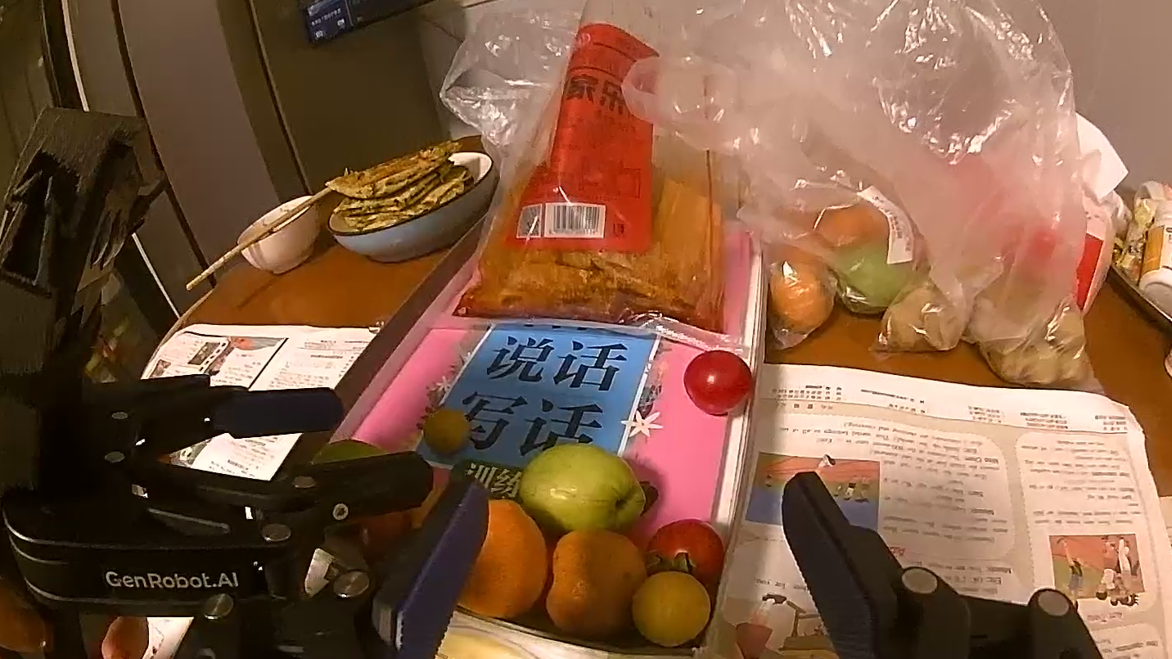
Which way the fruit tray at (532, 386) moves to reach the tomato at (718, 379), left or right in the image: right.
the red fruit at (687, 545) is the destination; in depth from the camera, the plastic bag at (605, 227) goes closer
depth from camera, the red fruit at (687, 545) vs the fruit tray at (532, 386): closer
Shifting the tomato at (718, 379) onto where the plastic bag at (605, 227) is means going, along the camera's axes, 0.057 m left, 0.084 m up and 0.048 m forward.
